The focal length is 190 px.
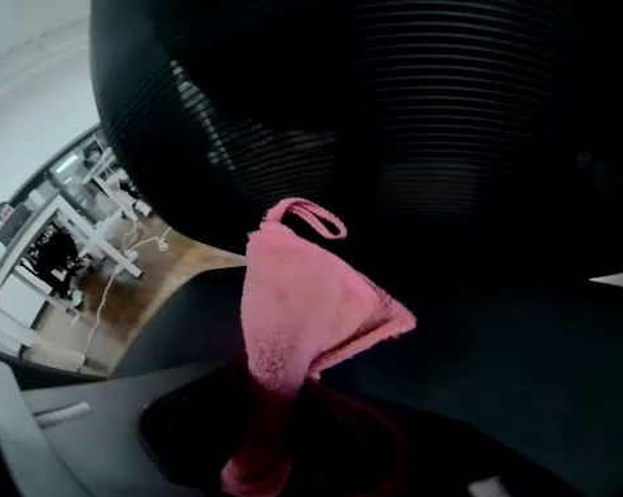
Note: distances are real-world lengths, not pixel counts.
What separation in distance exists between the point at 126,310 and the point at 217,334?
4.240 feet

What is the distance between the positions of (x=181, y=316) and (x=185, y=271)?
1010mm

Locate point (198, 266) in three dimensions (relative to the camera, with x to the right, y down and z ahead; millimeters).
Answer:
(-620, 95, 952)

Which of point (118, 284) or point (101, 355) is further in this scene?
point (118, 284)

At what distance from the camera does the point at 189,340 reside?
11.5 centimetres

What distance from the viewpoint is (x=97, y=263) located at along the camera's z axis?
1226mm

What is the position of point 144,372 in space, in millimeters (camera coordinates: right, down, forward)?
(-121, 93, 95)

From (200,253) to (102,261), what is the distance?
1376mm

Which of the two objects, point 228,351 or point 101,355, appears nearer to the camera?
point 228,351

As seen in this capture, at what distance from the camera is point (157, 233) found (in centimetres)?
129.5

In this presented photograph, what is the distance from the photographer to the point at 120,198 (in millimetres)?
1472

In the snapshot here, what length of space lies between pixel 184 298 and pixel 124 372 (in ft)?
0.272

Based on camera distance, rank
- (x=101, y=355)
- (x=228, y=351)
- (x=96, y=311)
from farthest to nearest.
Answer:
(x=96, y=311), (x=101, y=355), (x=228, y=351)

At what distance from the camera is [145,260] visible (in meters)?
1.089

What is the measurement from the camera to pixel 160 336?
11.7 cm

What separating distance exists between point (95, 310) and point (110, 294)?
19.3cm

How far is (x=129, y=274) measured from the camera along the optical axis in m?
1.025

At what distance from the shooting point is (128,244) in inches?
50.92

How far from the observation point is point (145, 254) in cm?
113.0

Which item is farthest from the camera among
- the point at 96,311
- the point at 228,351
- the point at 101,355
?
the point at 96,311

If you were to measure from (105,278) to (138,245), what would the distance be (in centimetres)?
42.0

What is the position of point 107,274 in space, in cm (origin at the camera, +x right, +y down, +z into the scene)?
(-168.4, 19.0, 108.1)
